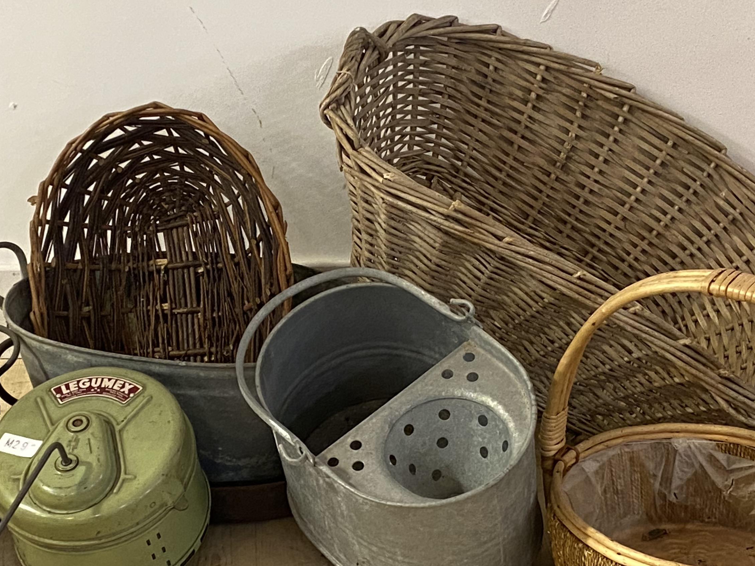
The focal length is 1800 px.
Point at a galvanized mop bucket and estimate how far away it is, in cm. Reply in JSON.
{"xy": [402, 440], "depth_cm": 184.4}
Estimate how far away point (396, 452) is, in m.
1.840
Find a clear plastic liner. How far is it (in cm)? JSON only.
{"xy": [714, 505], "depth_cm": 190.4}
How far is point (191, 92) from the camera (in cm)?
218.6
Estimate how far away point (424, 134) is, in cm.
219.8
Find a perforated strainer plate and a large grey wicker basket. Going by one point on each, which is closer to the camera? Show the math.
Perforated strainer plate: pixel (430, 439), depth ≈ 185.9 cm
Large grey wicker basket: pixel (569, 222), depth ≈ 220.1 cm
Compare the depths: 185.9 < 220.1
Closer to the camera: perforated strainer plate
